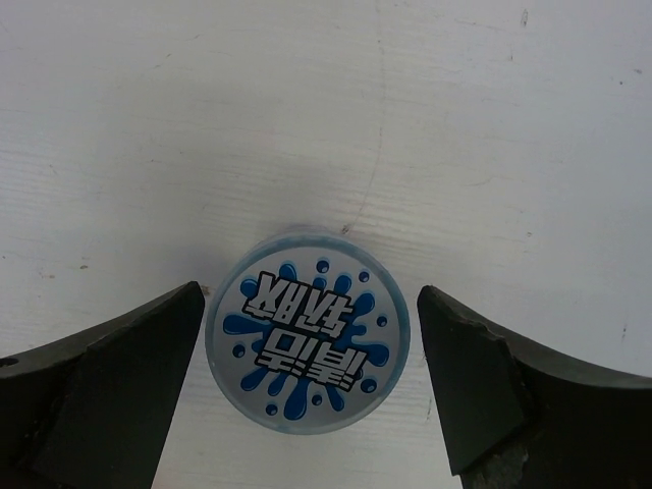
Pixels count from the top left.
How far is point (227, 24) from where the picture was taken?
180mm
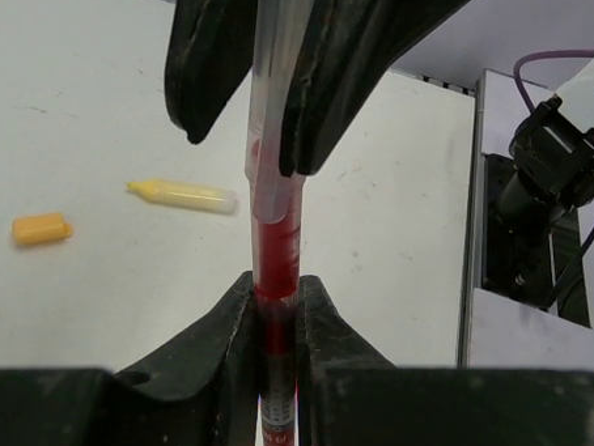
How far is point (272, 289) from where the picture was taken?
111mm
